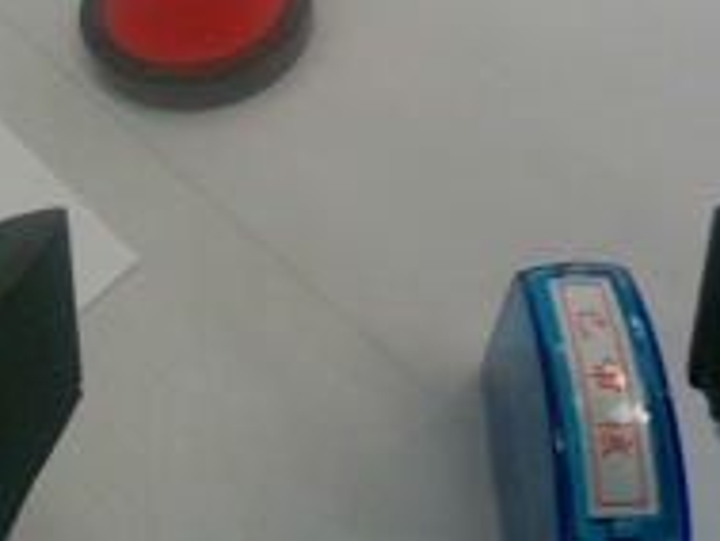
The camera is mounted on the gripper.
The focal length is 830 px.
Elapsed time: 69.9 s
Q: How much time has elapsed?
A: The elapsed time is 69.9 seconds.
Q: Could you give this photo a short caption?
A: Stamp and red pad between gripper fingers
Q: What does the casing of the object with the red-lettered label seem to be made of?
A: Translucent blue plastic
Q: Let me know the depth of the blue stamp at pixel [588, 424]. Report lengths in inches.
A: 5.1 inches.
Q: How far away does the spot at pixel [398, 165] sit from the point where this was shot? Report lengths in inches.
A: 8.7 inches.
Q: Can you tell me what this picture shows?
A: A blue stamp with a red-lettered label stands on a pale surface, with a round red pad in a dark rim and a white paper corner farther back, and dark gripper fingers at both sides.
